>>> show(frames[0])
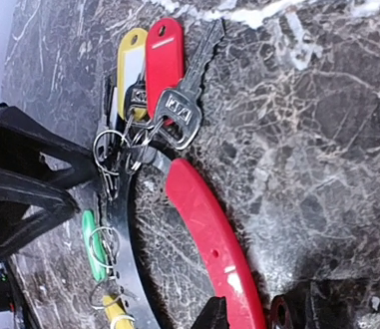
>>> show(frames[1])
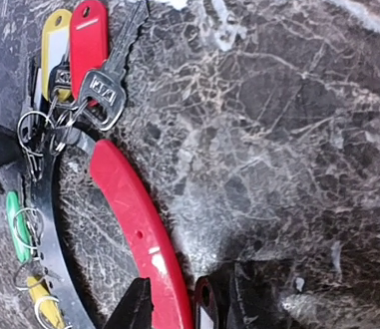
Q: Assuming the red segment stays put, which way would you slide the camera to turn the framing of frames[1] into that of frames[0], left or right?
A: Left.
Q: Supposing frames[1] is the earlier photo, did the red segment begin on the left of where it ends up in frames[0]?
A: Yes.
